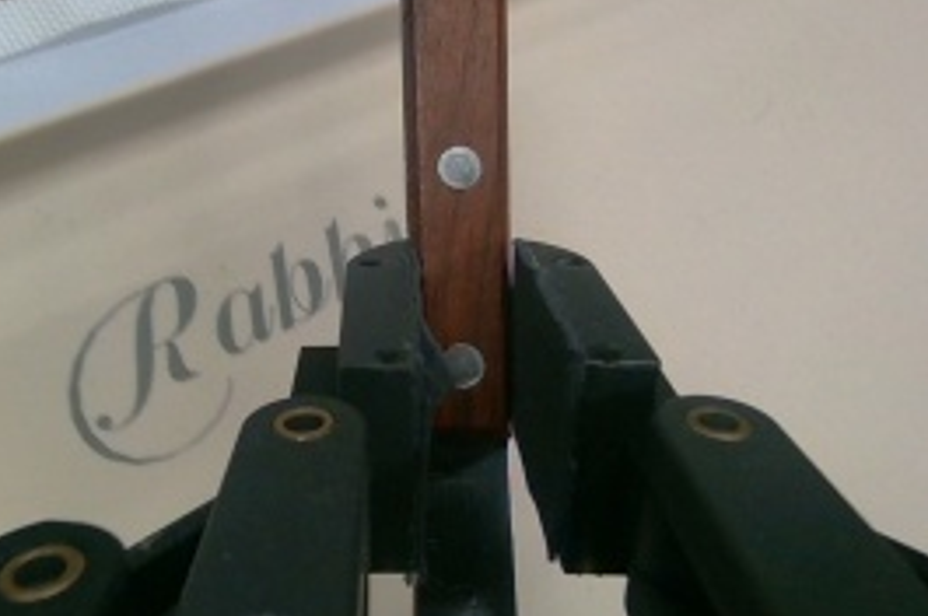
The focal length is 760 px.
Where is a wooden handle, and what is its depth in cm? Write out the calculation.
Position in the image: (453, 43)
Opposite edges: (408, 158), (506, 156)
Apparent size = sqrt((506 - 408)**2 + (158 - 156)**2) = 98 px
Physical size ~ 1.3 cm
Distance from the camera = focal length * physical size / apparent size = 760 * 1.3 / 98 = 10.1 cm
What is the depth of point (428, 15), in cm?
9.9
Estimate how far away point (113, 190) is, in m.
0.155
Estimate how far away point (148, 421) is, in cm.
14.0
